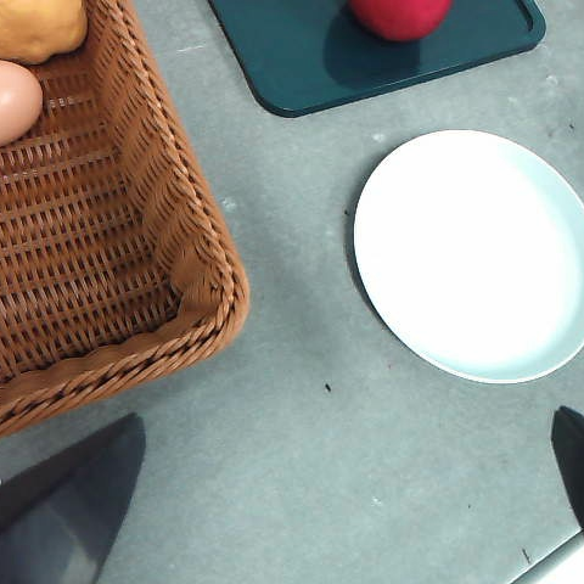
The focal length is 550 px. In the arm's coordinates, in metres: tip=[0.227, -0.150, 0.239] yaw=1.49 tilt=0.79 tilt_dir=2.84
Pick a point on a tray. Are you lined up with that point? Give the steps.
Tray: at (307, 55)
Spot straight below the gripper: (275, 491)
Offset right in the image ≈ 0.008 m
Offset up in the image ≈ 0.307 m
Image right, in the arm's axes = (cos(yaw), sin(yaw)) = (cos(1.49), sin(1.49)) = (0.081, 0.997)
Image up, in the arm's axes = (-sin(yaw), cos(yaw)) = (-0.997, 0.081)
Move = offset right × image right + offset up × image up = 0.008 × (0.081, 0.997) + 0.307 × (-0.997, 0.081) = (-0.305, 0.033) m
Target = tip + move = (0.227, -0.150) + (-0.305, 0.033) = (-0.078, -0.117) m
Length of the move = √((-0.305)² + 0.033²) = 0.307 m
Lined up (within 0.02 m)? 0.307 ≥ 0.02, so no
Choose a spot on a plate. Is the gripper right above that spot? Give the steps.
Plate: at (478, 256)
Spot straight below the gripper: (275, 491)
Offset right in the image ≈ 0.137 m
Offset up in the image ≈ 0.159 m
Image right, in the arm's axes = (cos(yaw), sin(yaw)) = (cos(1.49), sin(1.49)) = (0.081, 0.997)
Image up, in the arm's axes = (-sin(yaw), cos(yaw)) = (-0.997, 0.081)
Move = offset right × image right + offset up × image up = 0.137 × (0.081, 0.997) + 0.159 × (-0.997, 0.081) = (-0.147, 0.149) m
Target = tip + move = (0.227, -0.150) + (-0.147, 0.149) = (0.080, -0.001) m
Length of the move = √((-0.147)² + 0.149²) = 0.209 m
Lined up (within 0.02 m)? 0.209 ≥ 0.02, so no
